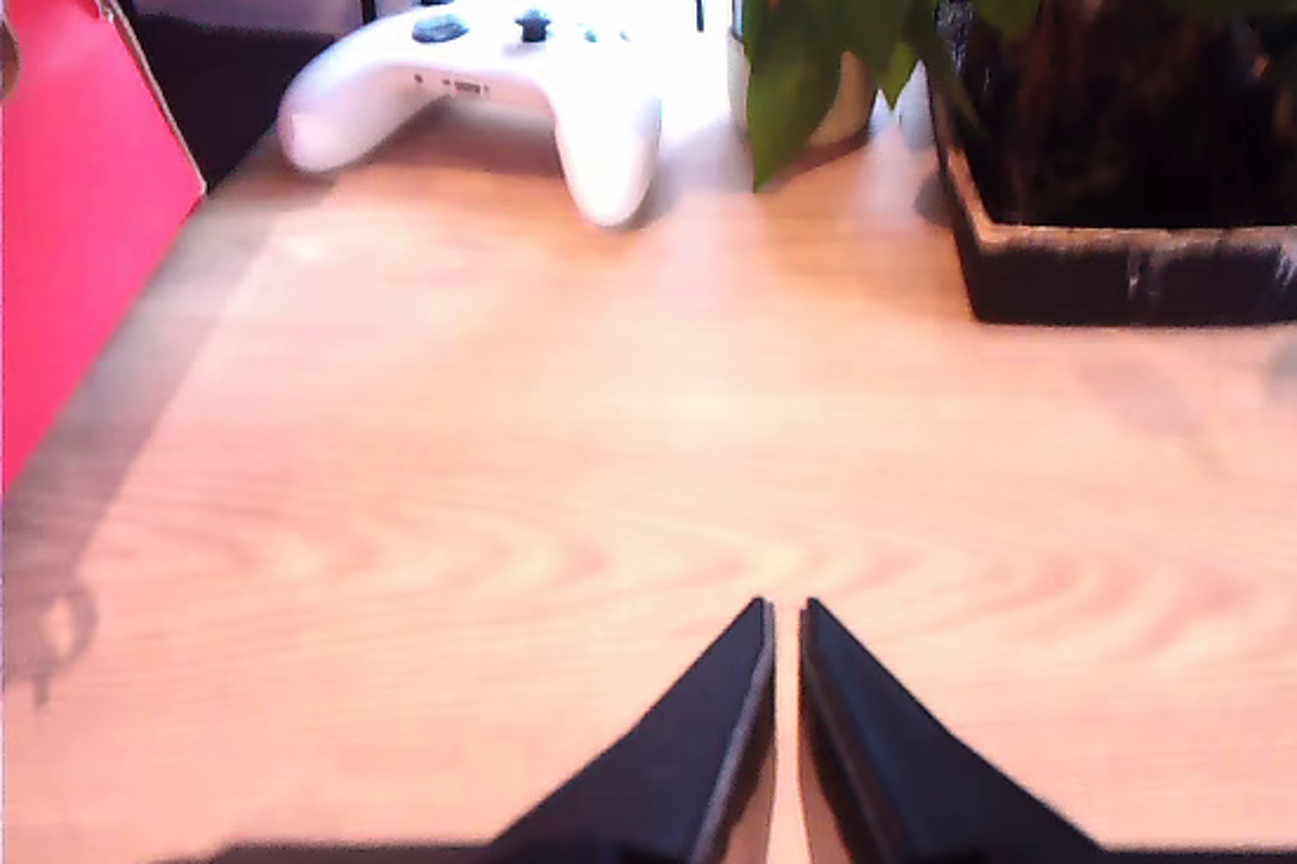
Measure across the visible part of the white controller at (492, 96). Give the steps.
Physical size: about 14.3 cm
Edges: (312, 63), (659, 127)
Apparent size = sqrt((659 - 312)^2 + (127 - 63)^2) = 353 px
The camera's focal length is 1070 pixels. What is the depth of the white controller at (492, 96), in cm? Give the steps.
Distance from the camera = focal length * physical size / apparent size = 1070 * 14.3 / 353 = 43.3 cm
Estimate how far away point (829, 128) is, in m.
0.45
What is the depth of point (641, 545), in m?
0.31
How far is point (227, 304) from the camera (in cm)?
38.8
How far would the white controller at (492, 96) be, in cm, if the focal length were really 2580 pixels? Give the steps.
Distance from the camera = focal length * physical size / apparent size = 2580 * 14.3 / 353 = 104.5 cm
